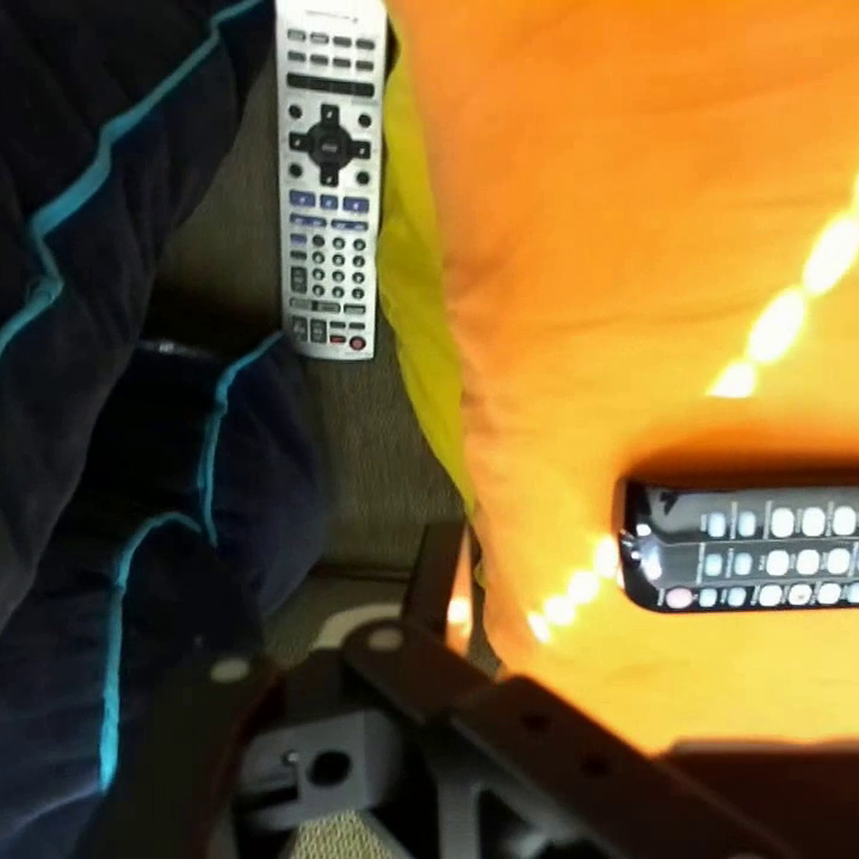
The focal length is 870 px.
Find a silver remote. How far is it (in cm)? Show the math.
Position in the image: (328, 238)
Edge pixels: (278, 180), (382, 180)
Size in the image = 382 - 278 = 104 px
Physical size ~ 5.0 cm
Distance from the camera = focal length * physical size / size in the image = 870 * 5.0 / 104 = 41.8 cm
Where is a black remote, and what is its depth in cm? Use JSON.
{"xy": [797, 525], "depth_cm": 26.5}
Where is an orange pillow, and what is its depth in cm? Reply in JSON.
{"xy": [609, 238], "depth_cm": 25.5}
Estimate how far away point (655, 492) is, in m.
0.26
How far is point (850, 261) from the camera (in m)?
0.25
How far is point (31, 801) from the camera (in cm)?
28.2
